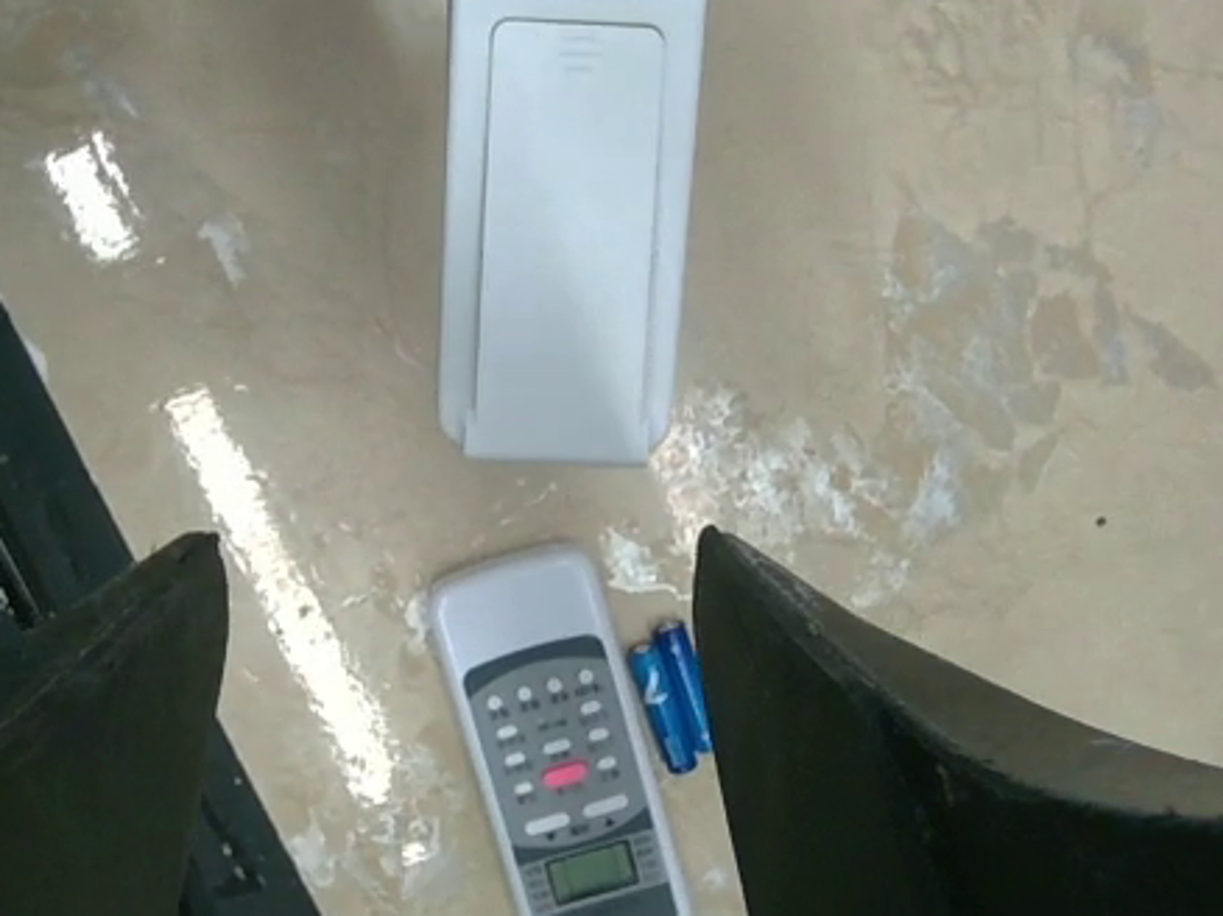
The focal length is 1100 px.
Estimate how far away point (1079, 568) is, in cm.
35.8
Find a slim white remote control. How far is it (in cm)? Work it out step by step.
Pixel: (523, 635)
Edge pixels: (480, 780), (641, 733)
Size in pixels = √((641 − 480)² + (780 − 733)²) = 168 px
True size ≈ 5.2 cm
Distance = focal length × true size ÷ size in pixels = 1100 × 5.2 ÷ 168 = 34.0 cm
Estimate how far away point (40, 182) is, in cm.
33.1
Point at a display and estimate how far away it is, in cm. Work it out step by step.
Pixel: (593, 872)
Edge pixels: (550, 885), (633, 860)
Size in pixels = √((633 − 550)² + (885 − 860)²) = 87 px
True size ≈ 2.7 cm
Distance = focal length × true size ÷ size in pixels = 1100 × 2.7 ÷ 87 = 34.1 cm
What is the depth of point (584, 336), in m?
0.156
